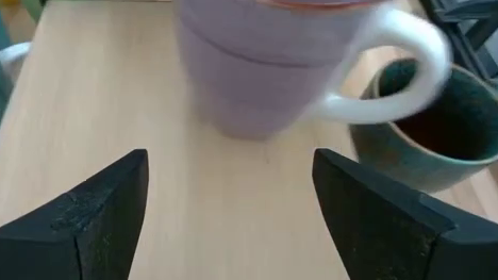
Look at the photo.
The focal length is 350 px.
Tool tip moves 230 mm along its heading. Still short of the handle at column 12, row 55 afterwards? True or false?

False.

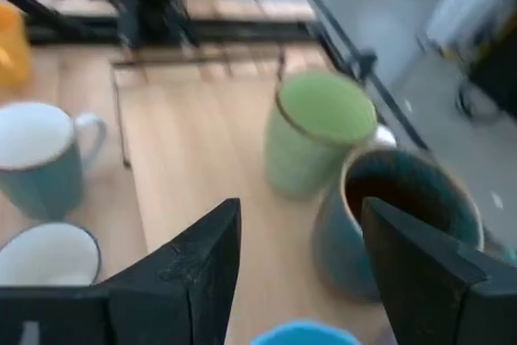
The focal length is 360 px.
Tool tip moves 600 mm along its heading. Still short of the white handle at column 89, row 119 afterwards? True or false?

False.

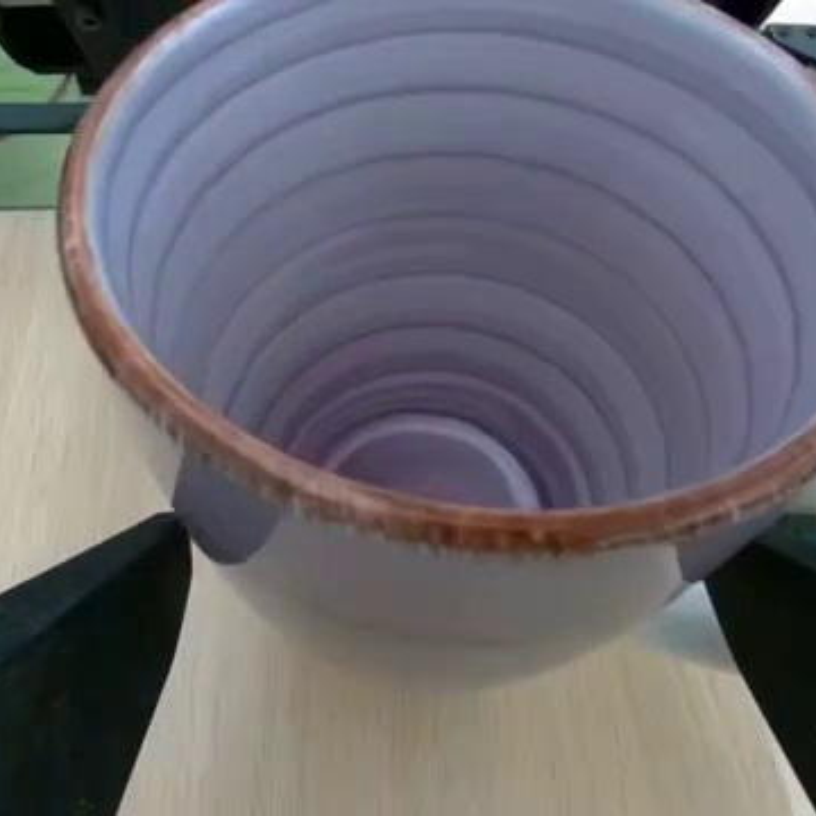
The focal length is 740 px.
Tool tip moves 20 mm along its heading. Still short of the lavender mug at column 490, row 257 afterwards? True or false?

True.

